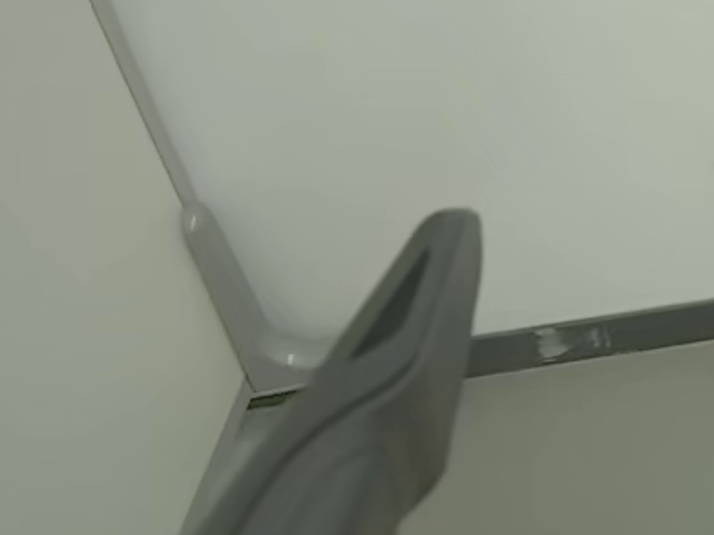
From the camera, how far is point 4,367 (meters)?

Looks like 0.671 meters.

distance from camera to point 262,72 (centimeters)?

It's roughly 84.0 centimeters from the lens.

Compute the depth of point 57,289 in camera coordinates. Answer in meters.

Looks like 0.733 meters.

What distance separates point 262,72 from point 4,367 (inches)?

Somewhere around 12.5 inches.

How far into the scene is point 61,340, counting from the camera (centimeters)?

The camera is 72.4 centimeters from point 61,340.

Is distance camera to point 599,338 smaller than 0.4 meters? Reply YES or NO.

NO

